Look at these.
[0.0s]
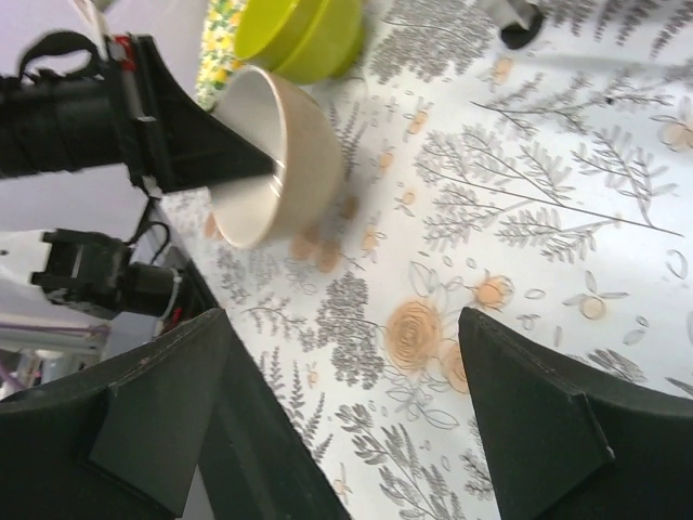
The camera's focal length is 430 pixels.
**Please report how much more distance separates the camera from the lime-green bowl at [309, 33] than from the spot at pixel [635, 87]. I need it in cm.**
The distance from the camera to the lime-green bowl at [309, 33] minus the distance to the spot at pixel [635, 87] comes out to 13.7 cm.

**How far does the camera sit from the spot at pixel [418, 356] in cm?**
The camera is separated from the spot at pixel [418, 356] by 23.6 cm.

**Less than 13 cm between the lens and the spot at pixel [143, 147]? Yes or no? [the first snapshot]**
No.

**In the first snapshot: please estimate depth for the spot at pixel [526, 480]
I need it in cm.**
The spot at pixel [526, 480] sits 9.6 cm from the camera.

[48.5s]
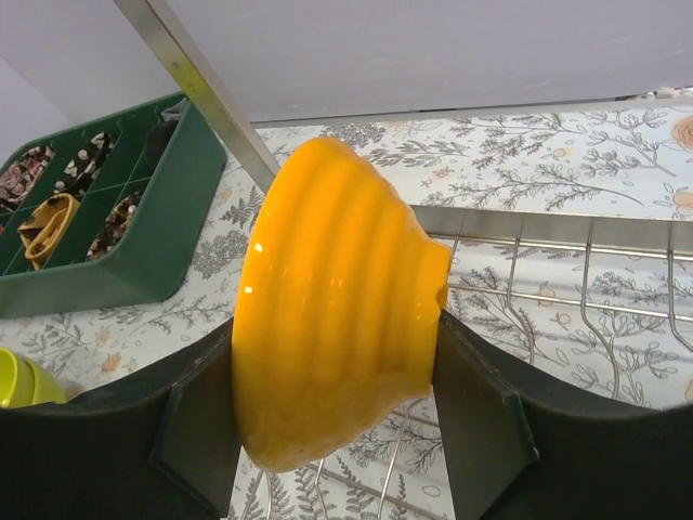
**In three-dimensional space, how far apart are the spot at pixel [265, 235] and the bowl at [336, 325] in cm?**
The Euclidean distance from the spot at pixel [265, 235] to the bowl at [336, 325] measures 3.0 cm.

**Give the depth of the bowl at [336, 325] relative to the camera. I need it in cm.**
The distance from the camera to the bowl at [336, 325] comes out to 11.3 cm.

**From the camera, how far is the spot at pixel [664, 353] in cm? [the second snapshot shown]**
By my estimate, the spot at pixel [664, 353] is 24.1 cm from the camera.

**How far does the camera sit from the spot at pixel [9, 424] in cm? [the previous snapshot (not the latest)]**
Relative to the camera, the spot at pixel [9, 424] sits at a depth of 5.4 cm.

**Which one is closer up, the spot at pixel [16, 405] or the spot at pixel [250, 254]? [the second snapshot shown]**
Comparing the spot at pixel [16, 405] with the spot at pixel [250, 254], the nearer to the camera is the spot at pixel [250, 254].

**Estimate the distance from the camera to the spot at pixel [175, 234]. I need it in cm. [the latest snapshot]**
The distance from the camera to the spot at pixel [175, 234] comes out to 41.4 cm.

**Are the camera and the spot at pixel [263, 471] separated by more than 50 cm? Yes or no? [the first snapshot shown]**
No.

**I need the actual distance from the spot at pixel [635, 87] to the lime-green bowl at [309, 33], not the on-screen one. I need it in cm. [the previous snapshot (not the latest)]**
Between the spot at pixel [635, 87] and the lime-green bowl at [309, 33], the distance is 22.9 cm.

